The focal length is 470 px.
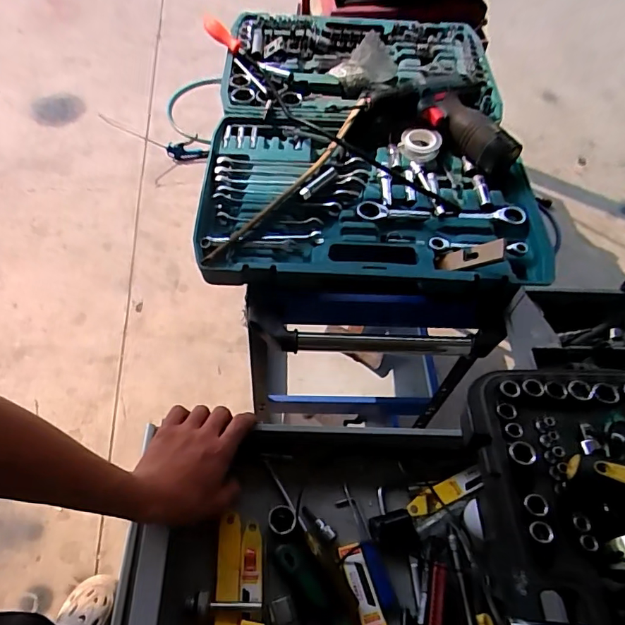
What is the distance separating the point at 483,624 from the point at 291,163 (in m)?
0.63

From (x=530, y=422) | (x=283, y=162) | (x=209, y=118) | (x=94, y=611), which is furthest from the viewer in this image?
(x=209, y=118)

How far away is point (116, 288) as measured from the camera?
141.4 cm

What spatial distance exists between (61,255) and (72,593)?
3.363 feet

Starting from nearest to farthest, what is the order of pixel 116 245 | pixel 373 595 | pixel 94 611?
1. pixel 373 595
2. pixel 94 611
3. pixel 116 245

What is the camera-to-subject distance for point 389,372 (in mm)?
954

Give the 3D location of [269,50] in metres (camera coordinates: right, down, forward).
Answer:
(-0.079, -0.456, 0.862)

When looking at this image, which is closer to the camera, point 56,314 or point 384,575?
point 384,575

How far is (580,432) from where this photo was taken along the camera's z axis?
0.41 m

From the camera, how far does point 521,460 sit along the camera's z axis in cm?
37.7

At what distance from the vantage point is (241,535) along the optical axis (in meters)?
0.48

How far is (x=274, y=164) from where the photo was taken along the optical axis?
2.363 feet

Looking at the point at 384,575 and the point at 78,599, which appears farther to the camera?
the point at 78,599

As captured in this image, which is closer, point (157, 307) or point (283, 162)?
point (283, 162)

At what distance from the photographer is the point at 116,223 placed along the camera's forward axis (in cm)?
159.6

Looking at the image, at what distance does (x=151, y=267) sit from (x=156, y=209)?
31.3cm

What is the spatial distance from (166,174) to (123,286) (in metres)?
0.55

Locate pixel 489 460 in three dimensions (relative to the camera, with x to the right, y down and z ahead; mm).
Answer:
(143, 122, 387)

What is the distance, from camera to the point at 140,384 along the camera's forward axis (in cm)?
132.3

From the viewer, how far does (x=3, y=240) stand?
1.50 m

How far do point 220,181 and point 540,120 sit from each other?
1.57m

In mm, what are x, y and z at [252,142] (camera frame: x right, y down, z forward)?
(-96, -262, 749)

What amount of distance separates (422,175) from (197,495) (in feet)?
1.80
